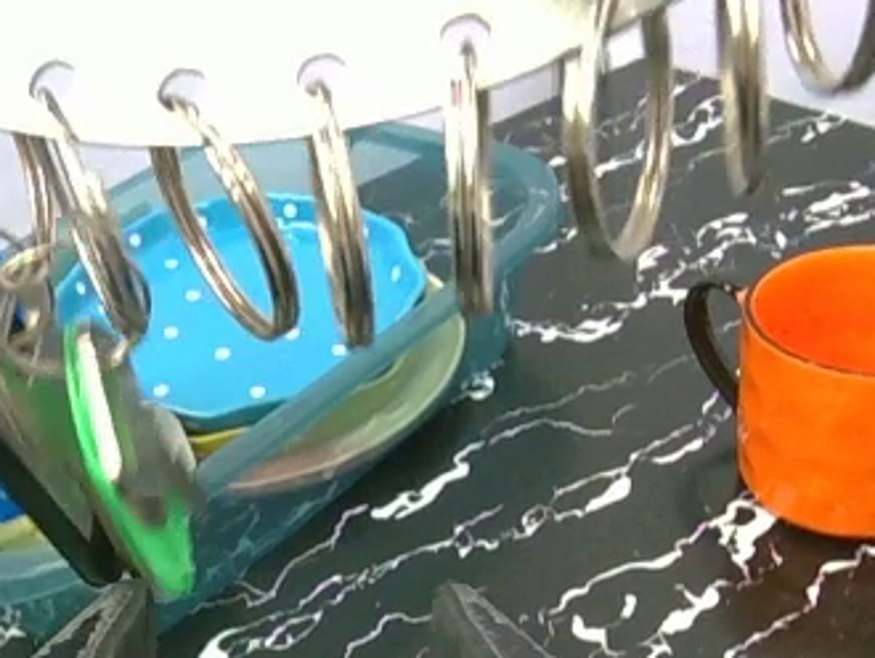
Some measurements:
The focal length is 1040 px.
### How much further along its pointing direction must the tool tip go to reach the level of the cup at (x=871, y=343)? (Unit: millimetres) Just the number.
229

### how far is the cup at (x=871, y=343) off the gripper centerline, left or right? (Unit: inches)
right 9.2

